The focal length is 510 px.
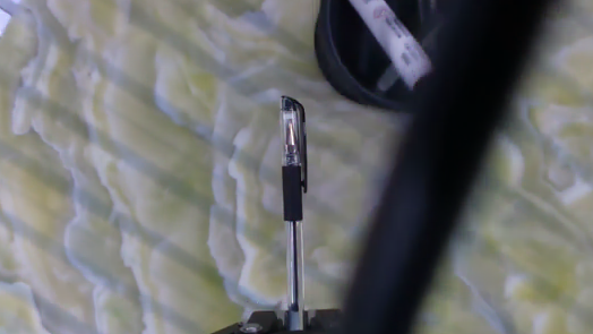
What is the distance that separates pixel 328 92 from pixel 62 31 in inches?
6.74

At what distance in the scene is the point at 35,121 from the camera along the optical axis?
0.332m

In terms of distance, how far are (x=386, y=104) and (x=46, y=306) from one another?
0.267 meters

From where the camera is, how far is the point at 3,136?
0.332 metres

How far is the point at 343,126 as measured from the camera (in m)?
0.340

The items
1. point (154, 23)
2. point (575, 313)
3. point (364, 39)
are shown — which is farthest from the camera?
point (575, 313)

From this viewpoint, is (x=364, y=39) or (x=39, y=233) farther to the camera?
(x=39, y=233)

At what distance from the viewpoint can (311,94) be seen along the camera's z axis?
337 millimetres

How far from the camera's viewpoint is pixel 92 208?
340 millimetres

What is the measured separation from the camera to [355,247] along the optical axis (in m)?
0.351

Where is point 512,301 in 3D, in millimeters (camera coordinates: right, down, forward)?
(154, 96, 361)

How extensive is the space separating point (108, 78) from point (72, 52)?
0.026 m

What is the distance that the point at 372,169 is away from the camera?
344mm

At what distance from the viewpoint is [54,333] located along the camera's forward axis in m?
0.350

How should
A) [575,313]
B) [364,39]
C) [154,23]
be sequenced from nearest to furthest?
[364,39]
[154,23]
[575,313]

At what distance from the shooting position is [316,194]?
345 mm

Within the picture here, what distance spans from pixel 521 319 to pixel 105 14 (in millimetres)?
349

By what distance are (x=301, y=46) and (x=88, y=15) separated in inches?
5.28

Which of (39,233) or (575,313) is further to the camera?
(575,313)

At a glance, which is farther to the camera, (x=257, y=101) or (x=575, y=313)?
(x=575, y=313)

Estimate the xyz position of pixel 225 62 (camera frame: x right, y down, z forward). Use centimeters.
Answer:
(-4.5, -6.7, 33.2)

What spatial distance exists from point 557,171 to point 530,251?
2.30 inches

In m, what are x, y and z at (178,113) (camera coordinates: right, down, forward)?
(-0.077, -0.034, 0.335)
